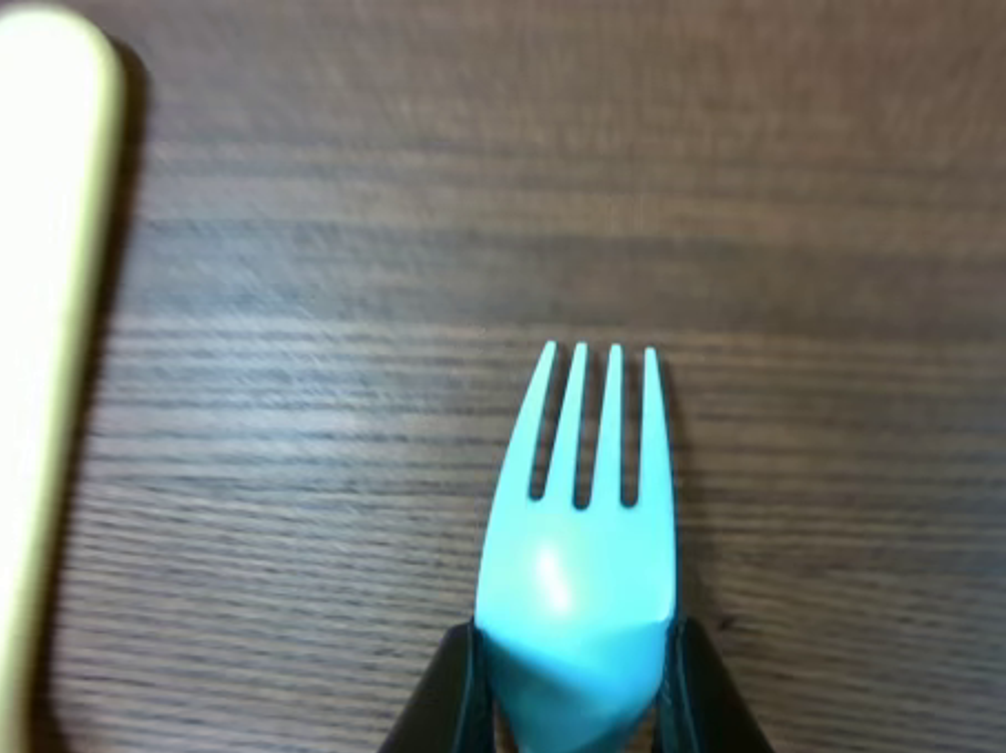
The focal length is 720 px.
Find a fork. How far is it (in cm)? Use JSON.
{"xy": [577, 563], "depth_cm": 9.9}
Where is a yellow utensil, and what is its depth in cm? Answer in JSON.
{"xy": [40, 80], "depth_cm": 11.0}
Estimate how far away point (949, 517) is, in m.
0.109
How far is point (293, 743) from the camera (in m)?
0.106
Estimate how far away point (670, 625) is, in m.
0.097
